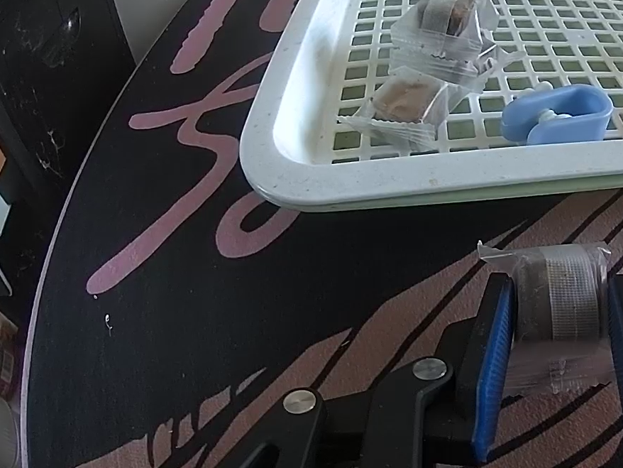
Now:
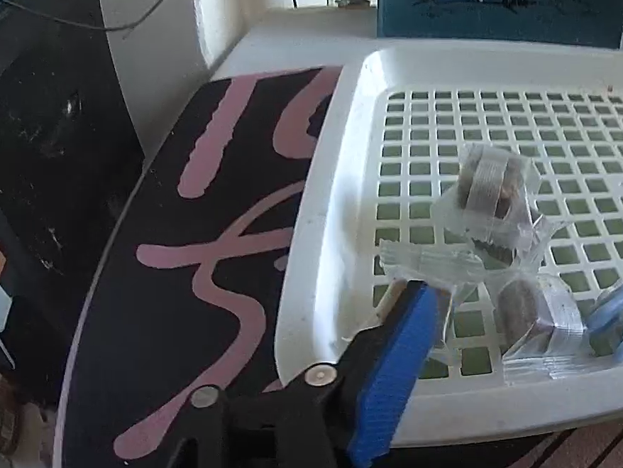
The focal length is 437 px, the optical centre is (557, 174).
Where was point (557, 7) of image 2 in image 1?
out of view
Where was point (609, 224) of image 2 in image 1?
[565, 64]
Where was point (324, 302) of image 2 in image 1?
[290, 104]
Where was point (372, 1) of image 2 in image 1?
out of view
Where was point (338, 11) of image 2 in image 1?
out of view
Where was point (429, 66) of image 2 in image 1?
out of view
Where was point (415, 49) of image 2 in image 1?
out of view
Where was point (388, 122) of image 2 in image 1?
out of view
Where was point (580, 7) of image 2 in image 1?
out of view
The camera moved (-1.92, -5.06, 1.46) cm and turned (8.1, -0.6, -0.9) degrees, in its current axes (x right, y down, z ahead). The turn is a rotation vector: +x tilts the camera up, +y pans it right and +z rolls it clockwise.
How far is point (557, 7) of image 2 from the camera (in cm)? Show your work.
In image 1: out of view, so can't triangulate
Depth by eye ≈ 42.2 cm
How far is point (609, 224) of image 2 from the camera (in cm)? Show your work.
In image 1: (565, 64)
Lens distortion: small
Without the rotation = (565, 64) rotated by (-8.1, 0.6, 0.9) degrees = (571, 128)
Disparity in y = 128 − 224 = -96 px
Pixels from centre = 128 − 174 = -46 px
Depth = (focal length × move down − pixels from centre × move ahead) ÷ disparity = (437 × (-5.06) − (-46) × 1.46) ÷ (-96) = (-2211.22 − (-67.16)) ÷ (-96) = -2144.06 ÷ (-96) = 22.3 cm
